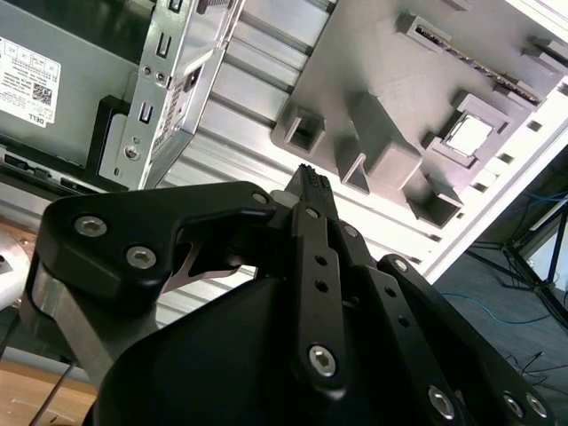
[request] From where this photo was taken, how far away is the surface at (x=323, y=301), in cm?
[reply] 7.9 centimetres
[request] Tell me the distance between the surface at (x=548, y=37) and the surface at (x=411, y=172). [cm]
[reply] 21.4 centimetres
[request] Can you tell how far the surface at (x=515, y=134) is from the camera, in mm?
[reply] 361 millimetres
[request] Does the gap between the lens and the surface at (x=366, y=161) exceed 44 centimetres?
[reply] No
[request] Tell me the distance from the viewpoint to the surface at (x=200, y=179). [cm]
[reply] 40.5 centimetres
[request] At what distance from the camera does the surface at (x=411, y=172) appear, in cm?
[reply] 23.0 centimetres
